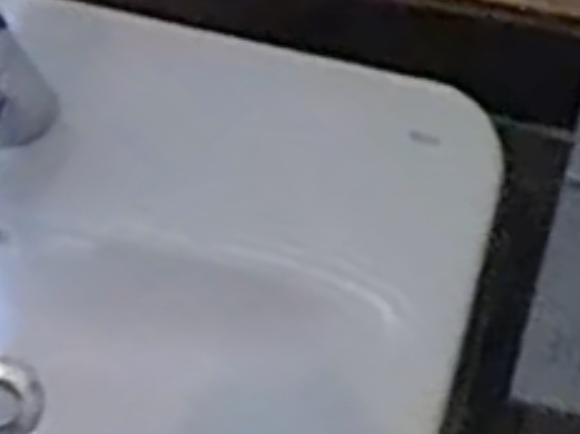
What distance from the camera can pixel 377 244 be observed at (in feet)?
2.728

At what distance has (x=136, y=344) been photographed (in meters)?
0.898

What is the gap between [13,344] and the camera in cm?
91.9

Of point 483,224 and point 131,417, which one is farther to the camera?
point 131,417

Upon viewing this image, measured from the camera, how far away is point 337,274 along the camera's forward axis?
83.9 centimetres

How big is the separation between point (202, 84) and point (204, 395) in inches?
6.89

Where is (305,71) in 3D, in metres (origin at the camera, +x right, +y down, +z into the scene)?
(0.008, -0.080, 0.860)

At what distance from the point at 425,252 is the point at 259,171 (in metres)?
0.110

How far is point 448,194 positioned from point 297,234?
8.9 centimetres

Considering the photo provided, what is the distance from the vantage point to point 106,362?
2.972ft

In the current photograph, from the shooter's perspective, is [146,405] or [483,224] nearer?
[483,224]

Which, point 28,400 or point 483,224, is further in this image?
point 28,400

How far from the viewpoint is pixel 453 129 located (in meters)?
0.825

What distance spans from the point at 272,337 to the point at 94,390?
0.119m

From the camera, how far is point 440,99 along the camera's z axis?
829 mm

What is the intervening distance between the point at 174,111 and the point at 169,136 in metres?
0.014

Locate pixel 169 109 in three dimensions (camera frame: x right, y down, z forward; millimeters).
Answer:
(-67, -61, 881)

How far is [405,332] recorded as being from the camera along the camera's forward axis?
80.7 centimetres

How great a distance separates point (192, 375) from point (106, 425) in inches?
2.48

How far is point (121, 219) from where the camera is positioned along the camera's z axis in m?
0.891

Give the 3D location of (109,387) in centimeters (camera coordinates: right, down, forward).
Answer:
(-10.4, 9.8, 90.5)
